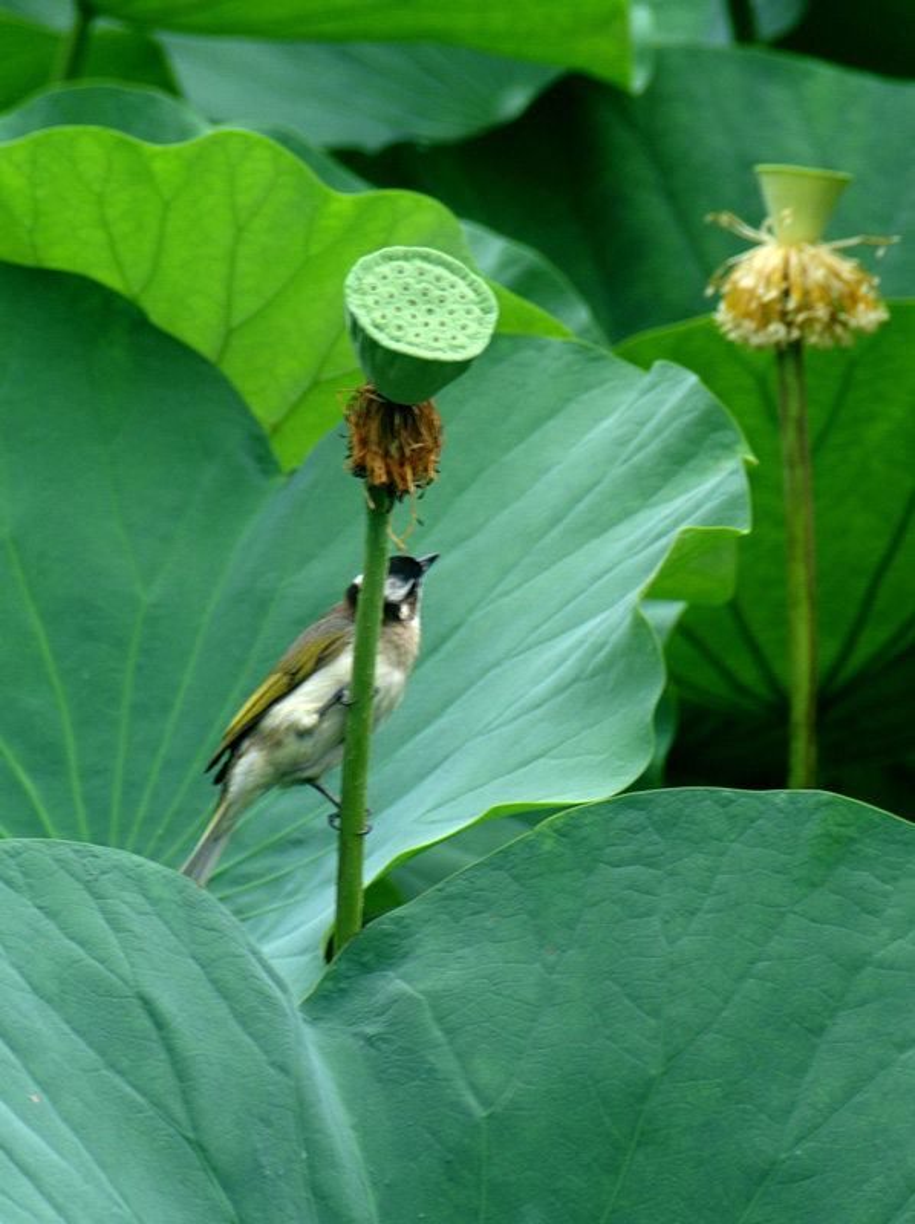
<question>From the lotus flower with yellow stamen at x=796, y=270, how far is the second lotus stem at x=799, y=565?</question>
<answer>roughly 0.171 m</answer>
<question>In this picture, how far from the camera is the second lotus stem at x=799, y=565?</question>
<answer>roughly 1.273 m</answer>
<question>Say which is more distant from the camera: the lotus flower with yellow stamen at x=796, y=270 or the spiny green stem at x=361, y=722.</question>
<answer>the lotus flower with yellow stamen</answer>
